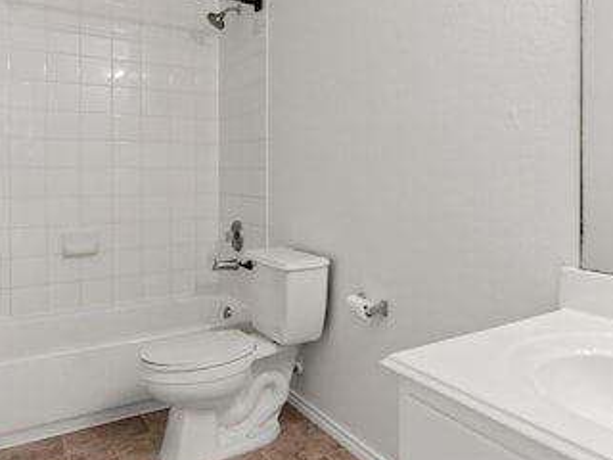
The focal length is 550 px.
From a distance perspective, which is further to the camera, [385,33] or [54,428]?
[54,428]

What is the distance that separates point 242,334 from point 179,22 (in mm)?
1927

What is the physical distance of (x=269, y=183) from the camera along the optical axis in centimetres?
275

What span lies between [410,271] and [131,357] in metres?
1.40

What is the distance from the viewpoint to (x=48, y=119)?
3.07 metres

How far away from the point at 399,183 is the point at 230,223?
5.40 feet

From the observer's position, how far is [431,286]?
171cm

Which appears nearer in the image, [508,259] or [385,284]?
[508,259]

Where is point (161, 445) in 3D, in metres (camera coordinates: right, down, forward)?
(-0.53, 0.83, 2.36)

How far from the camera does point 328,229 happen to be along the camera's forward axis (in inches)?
88.7

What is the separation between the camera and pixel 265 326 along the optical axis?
2341mm

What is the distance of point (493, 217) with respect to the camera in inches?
57.3

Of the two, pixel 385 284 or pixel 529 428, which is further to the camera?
pixel 385 284

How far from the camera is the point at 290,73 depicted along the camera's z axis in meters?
2.51

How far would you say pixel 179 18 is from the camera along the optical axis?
3.28 metres

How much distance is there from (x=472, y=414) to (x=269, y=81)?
2.21 m

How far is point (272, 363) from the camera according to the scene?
2352 mm

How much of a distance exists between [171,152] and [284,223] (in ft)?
3.51

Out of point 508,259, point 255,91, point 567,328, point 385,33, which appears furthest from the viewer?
point 255,91

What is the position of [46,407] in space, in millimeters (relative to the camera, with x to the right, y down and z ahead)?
(-992, 689, 2491)

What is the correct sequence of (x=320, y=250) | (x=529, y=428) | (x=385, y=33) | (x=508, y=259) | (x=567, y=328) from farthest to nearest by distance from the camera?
(x=320, y=250) > (x=385, y=33) > (x=508, y=259) > (x=567, y=328) > (x=529, y=428)

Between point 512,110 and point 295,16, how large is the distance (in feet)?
4.52

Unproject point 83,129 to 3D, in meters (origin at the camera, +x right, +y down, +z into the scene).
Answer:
(-1.13, -0.54, 3.14)
